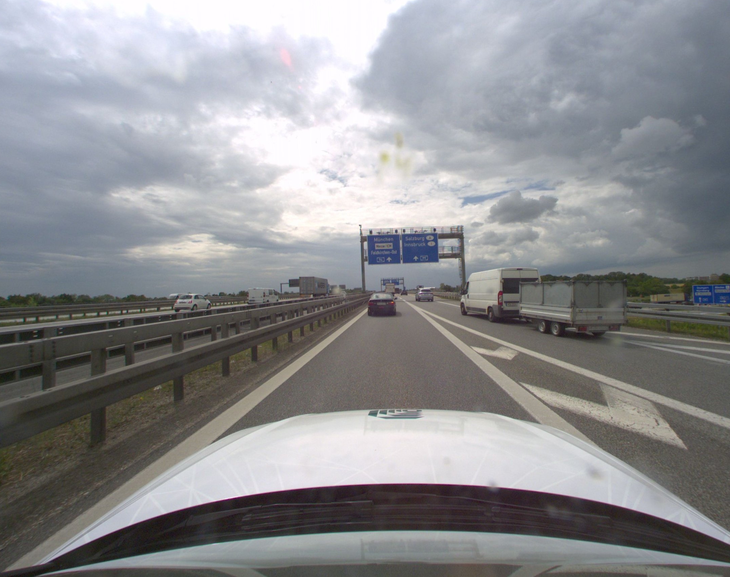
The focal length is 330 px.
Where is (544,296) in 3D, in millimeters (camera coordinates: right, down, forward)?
(6097, 252, 10612)

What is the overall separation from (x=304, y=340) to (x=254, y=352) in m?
2.09

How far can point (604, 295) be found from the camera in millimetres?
8666

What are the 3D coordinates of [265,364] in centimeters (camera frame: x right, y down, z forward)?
(-213, 161, 733)

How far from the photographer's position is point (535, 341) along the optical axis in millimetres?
8894

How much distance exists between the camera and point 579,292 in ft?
29.4

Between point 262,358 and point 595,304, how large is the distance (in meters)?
8.93

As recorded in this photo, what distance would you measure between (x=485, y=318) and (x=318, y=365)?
11594mm

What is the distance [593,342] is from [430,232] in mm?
39013

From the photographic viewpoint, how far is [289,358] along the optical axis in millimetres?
7816

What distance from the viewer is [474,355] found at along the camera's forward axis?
7187mm

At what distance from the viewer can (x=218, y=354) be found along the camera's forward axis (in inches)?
217

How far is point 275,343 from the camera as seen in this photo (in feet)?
30.1

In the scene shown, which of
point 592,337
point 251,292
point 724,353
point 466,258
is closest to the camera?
point 724,353

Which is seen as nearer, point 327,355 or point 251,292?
point 327,355

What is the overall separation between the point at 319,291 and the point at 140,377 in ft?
184

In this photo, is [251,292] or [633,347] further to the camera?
[251,292]

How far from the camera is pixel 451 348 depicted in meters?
8.03

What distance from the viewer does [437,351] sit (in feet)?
25.3

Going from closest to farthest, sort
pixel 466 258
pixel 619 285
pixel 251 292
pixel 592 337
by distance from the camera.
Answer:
pixel 619 285 → pixel 592 337 → pixel 251 292 → pixel 466 258

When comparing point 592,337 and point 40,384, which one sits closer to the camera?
point 40,384

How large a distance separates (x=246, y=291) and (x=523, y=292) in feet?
88.9

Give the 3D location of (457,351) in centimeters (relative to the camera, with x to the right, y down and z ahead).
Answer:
(220, 147, 757)
